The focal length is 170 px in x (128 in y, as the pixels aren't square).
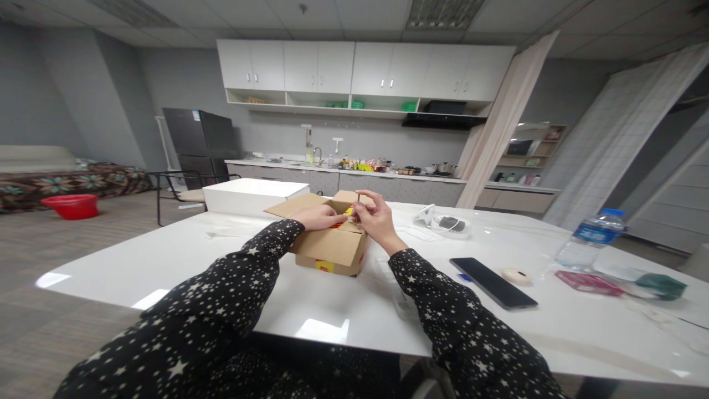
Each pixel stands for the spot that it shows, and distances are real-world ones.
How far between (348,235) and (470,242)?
0.54 meters

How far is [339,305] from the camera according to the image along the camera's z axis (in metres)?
0.32

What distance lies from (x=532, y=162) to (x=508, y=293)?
11.342ft

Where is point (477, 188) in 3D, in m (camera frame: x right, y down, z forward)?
(1.521, -0.217, 2.139)

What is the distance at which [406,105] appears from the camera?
7.030 feet

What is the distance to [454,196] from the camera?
239.3 centimetres

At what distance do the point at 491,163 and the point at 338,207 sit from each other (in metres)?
2.26

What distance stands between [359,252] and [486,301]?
0.29 m

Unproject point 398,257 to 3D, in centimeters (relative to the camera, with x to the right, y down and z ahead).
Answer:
(7.8, 13.0, 30.6)

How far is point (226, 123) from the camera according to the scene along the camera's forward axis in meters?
2.60

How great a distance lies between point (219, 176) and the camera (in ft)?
8.71

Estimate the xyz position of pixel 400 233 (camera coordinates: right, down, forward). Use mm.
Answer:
(170, 149, 630)

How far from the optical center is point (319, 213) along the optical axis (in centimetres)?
34.0

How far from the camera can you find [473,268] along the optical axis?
45.2 cm

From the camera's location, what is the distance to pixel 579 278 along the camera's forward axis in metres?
0.44

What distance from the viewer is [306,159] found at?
2.83m
